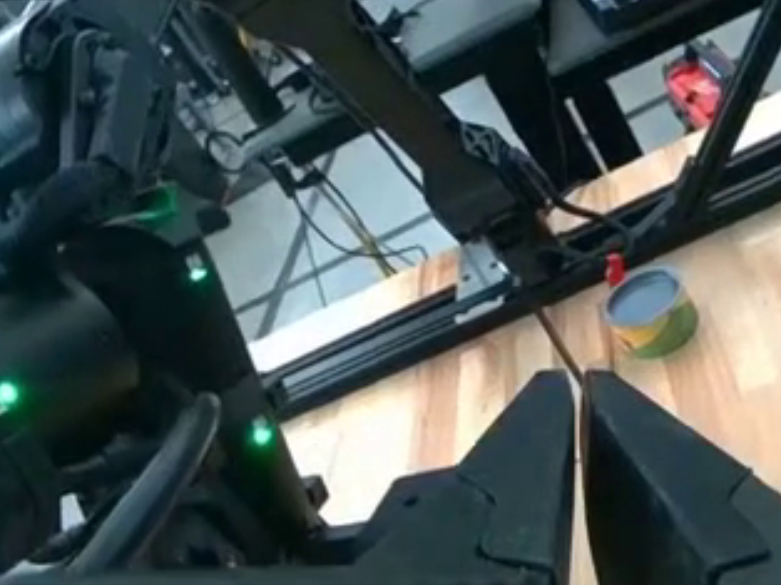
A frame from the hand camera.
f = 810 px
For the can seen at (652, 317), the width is 5.8 cm.
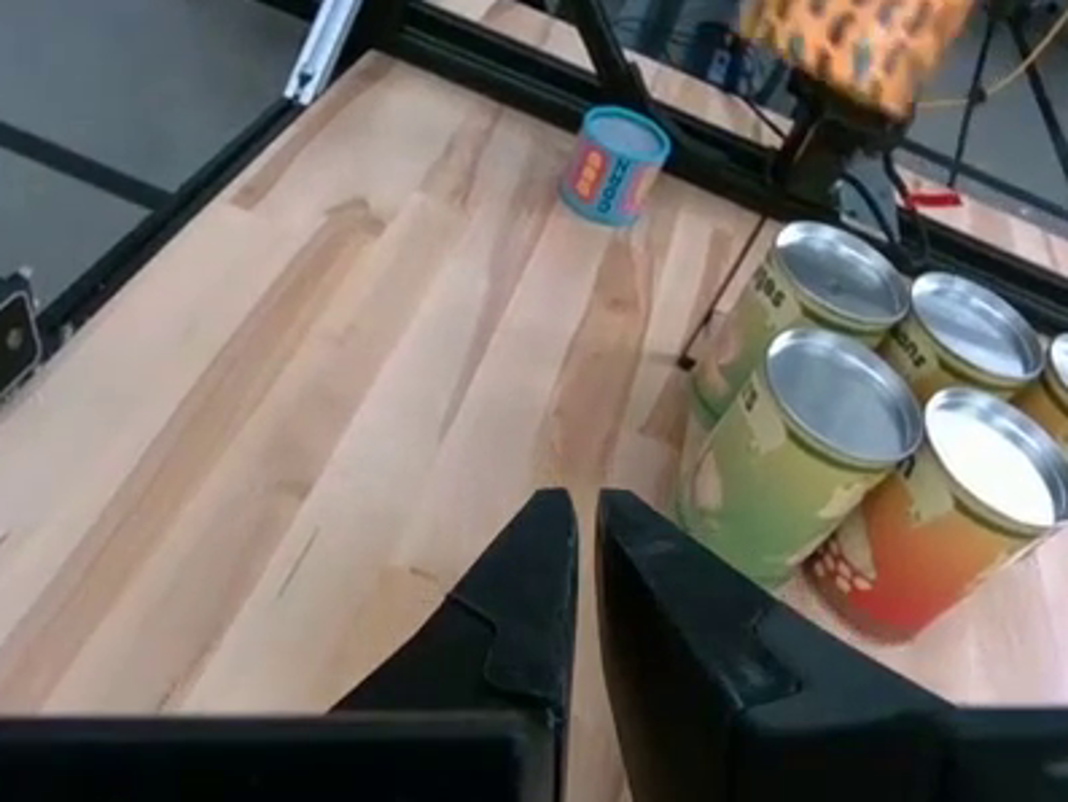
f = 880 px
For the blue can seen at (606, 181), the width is 5.5 cm.
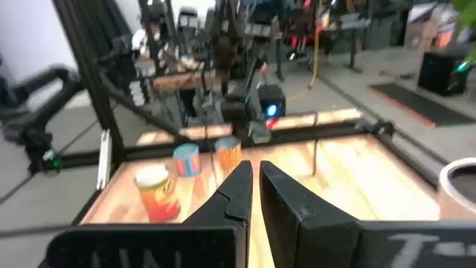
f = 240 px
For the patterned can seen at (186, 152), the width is 5.8 cm.
